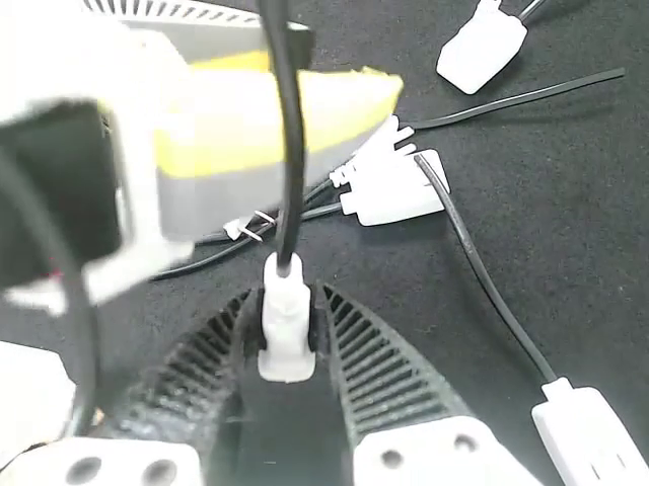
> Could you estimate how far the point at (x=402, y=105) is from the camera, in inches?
11 inches
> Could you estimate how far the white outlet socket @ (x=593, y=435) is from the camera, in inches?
8 inches
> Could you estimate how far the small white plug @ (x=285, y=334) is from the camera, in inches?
5 inches
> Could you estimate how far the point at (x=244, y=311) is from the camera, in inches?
5 inches
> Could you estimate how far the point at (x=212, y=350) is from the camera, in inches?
4 inches
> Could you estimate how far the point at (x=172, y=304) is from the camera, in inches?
10 inches
